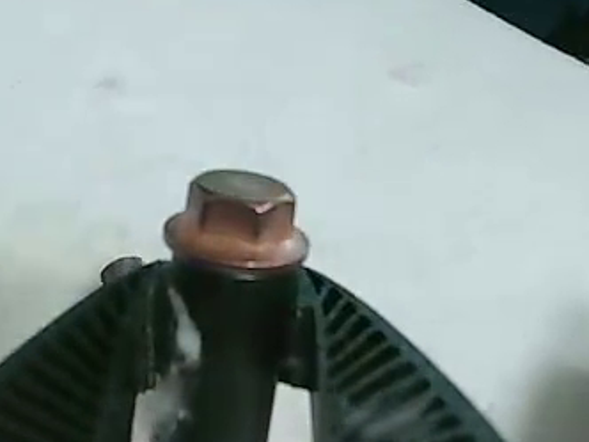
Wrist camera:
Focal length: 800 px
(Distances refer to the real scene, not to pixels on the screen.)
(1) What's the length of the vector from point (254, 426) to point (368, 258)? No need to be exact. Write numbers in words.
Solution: seven inches
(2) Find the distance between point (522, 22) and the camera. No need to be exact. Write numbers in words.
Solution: nineteen inches
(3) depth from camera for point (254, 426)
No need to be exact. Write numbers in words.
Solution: five inches
